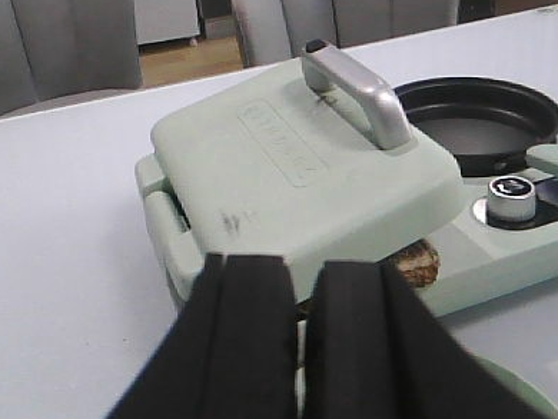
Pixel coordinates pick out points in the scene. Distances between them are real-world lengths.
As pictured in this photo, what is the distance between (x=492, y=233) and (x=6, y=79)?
1462mm

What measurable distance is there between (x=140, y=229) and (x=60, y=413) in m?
0.207

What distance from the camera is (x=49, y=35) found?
1690 mm

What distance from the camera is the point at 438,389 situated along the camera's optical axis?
0.079 m

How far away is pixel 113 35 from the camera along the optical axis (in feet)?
5.545

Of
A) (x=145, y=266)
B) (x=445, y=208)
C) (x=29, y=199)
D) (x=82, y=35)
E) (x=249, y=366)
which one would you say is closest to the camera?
(x=249, y=366)

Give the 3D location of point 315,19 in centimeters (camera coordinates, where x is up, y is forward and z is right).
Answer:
(40.1, 145.1, 7.7)

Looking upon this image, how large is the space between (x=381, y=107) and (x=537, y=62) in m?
0.544

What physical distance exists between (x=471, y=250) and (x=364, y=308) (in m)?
0.381

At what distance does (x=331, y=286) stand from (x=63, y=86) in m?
1.764

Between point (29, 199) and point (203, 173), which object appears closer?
point (203, 173)

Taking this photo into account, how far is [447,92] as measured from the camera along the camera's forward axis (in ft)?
2.174

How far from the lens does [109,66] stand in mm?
1736

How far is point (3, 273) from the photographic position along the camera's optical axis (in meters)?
0.600

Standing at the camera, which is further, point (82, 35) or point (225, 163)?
point (82, 35)

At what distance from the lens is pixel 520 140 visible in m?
0.588

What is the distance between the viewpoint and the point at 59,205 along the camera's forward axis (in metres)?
0.689

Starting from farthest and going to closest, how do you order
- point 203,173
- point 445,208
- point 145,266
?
point 145,266 > point 203,173 > point 445,208

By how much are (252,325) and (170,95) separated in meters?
0.837

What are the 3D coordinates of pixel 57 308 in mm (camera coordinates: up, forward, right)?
(-74, 554, -168)

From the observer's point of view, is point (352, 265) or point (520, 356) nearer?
point (352, 265)

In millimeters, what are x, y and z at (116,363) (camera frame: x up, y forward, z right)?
(-104, 496, -110)

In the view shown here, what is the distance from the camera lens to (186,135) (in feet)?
1.815
